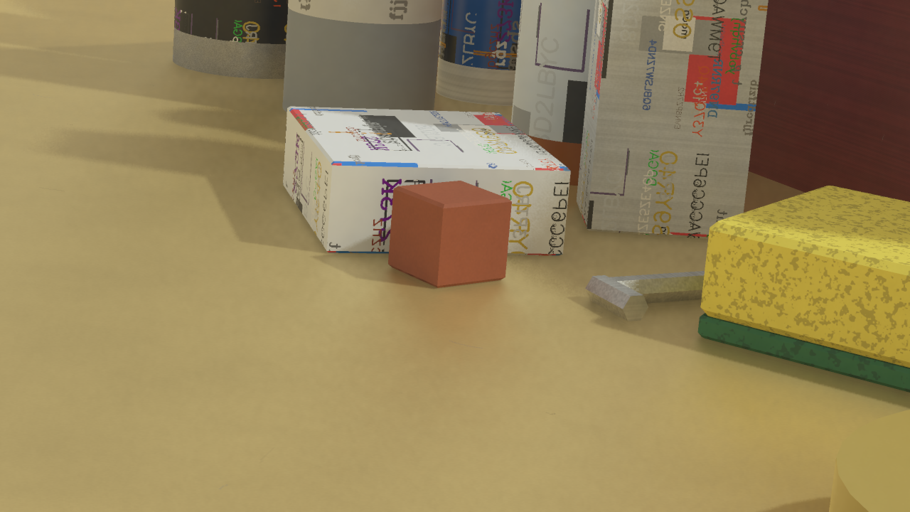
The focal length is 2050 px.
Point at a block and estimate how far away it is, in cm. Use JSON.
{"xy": [449, 233], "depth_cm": 57.1}
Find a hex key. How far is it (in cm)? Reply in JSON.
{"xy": [643, 291], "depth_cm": 57.2}
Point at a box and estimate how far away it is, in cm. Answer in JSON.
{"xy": [415, 148], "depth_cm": 62.1}
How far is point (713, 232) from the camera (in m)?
0.539
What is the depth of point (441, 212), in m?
0.568
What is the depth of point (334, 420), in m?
0.462
